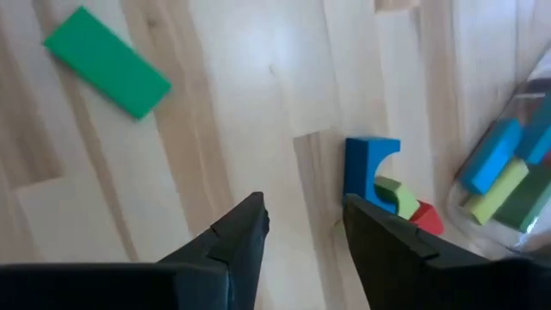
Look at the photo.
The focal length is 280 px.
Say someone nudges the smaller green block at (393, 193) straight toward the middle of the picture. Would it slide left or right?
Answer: left
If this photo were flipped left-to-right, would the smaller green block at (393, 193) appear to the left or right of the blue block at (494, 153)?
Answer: right
